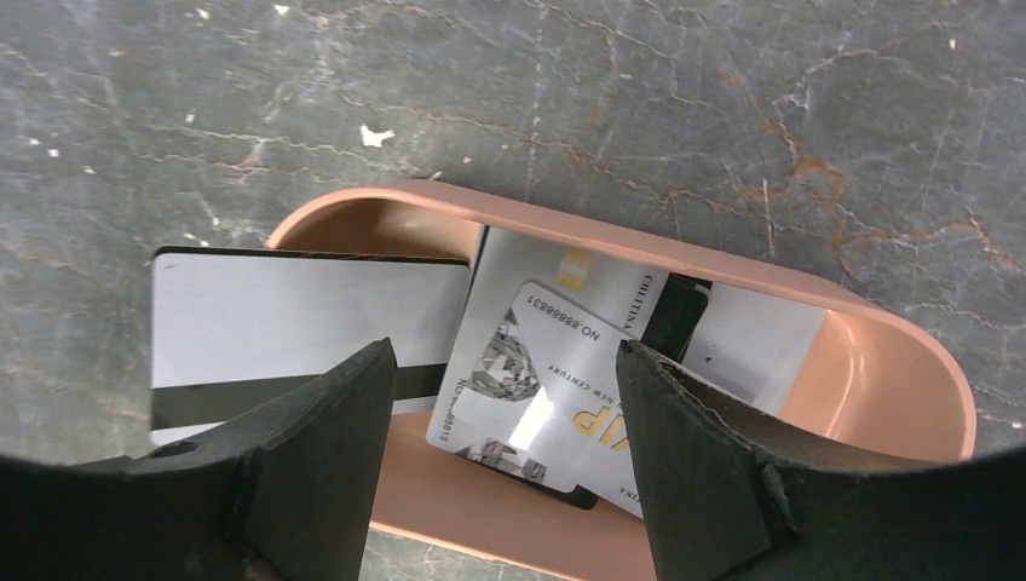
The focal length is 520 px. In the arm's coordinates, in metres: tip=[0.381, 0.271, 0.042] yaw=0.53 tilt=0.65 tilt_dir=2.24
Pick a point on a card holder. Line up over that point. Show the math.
Card holder: at (881, 396)
Where the gripper would land: (510, 334)
Gap right in the image ≈ 0.112 m
Gap up in the image ≈ -0.017 m
Image right, in the arm's axes = (cos(yaw), sin(yaw)) = (cos(0.53), sin(0.53)) = (0.863, 0.506)
Image up, in the arm's axes = (-sin(yaw), cos(yaw)) = (-0.506, 0.863)
Move = gap right × image right + gap up × image up = 0.112 × (0.863, 0.506) + (-0.017) × (-0.506, 0.863) = (0.105, 0.042) m
New position = tip + move = (0.381, 0.271) + (0.105, 0.042) = (0.486, 0.313) m
Distance to move = √(0.105² + 0.042²) = 0.113 m
Lined up to begin with (within 0.02 m)? 0.113 ≥ 0.02, so no
